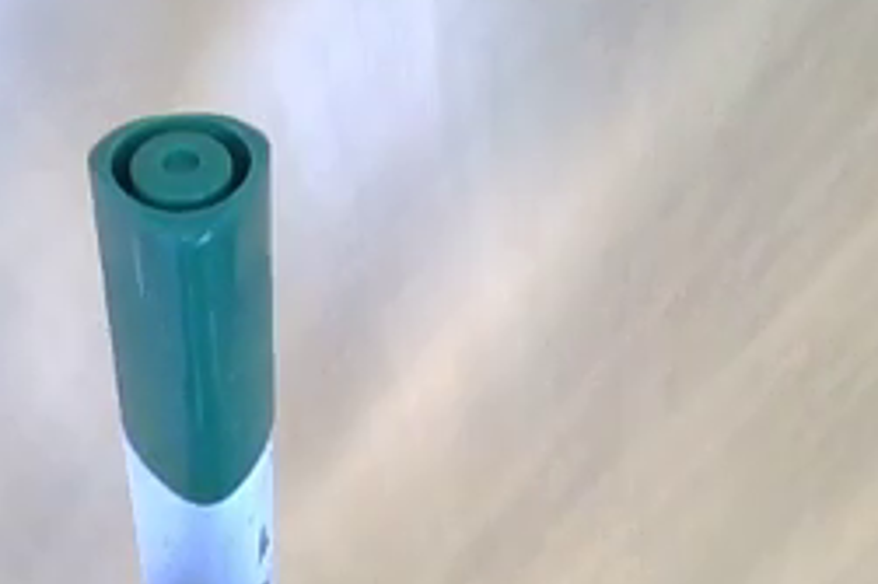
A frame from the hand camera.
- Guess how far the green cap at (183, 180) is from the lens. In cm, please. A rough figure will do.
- It's about 10 cm away.
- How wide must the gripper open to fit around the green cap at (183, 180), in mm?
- Roughly 12 mm.
